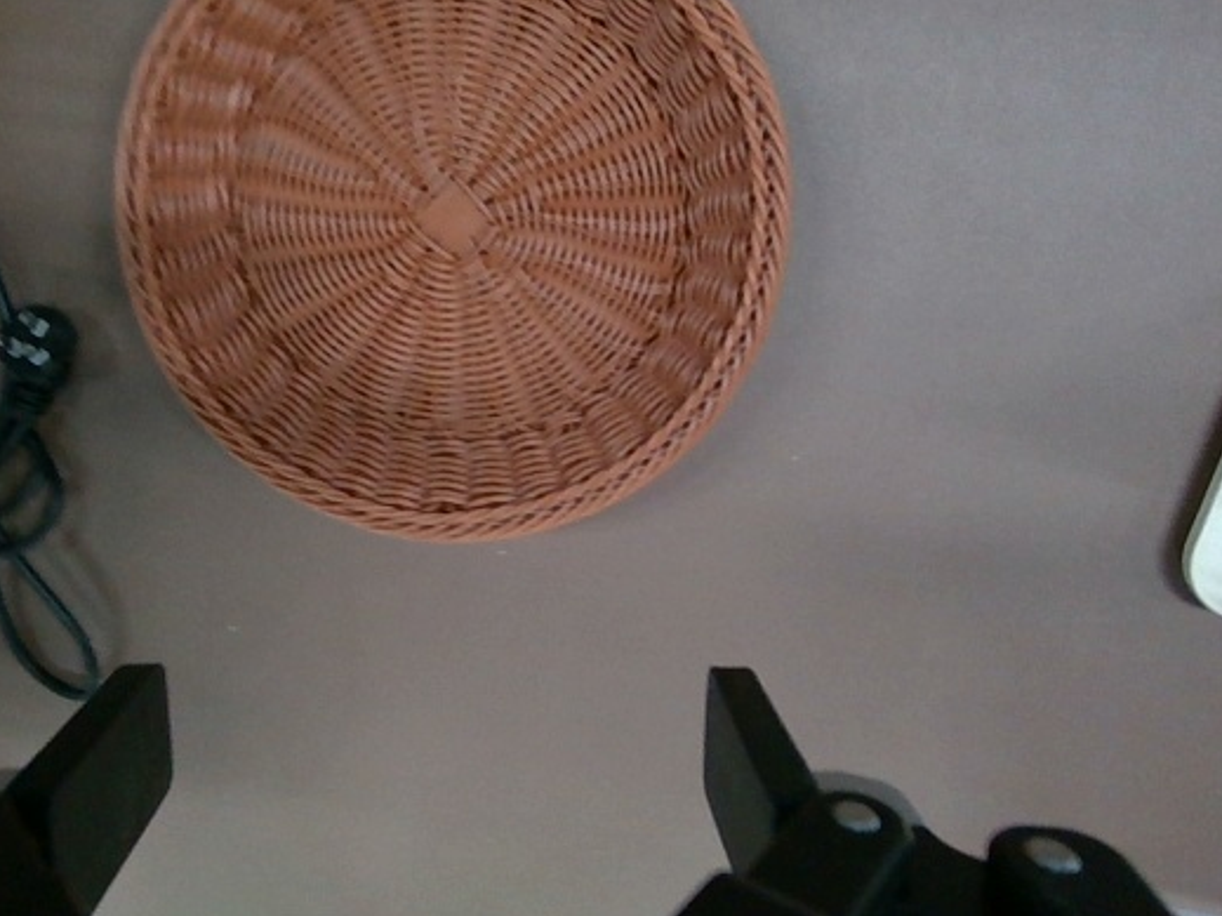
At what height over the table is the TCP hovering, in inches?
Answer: around 12in
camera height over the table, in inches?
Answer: around 18in
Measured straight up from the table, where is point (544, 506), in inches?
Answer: around 2in
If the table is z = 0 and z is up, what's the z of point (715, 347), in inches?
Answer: around 2in
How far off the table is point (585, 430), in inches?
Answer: around 1in
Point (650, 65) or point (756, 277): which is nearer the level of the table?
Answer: point (650, 65)
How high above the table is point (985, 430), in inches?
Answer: around 0in
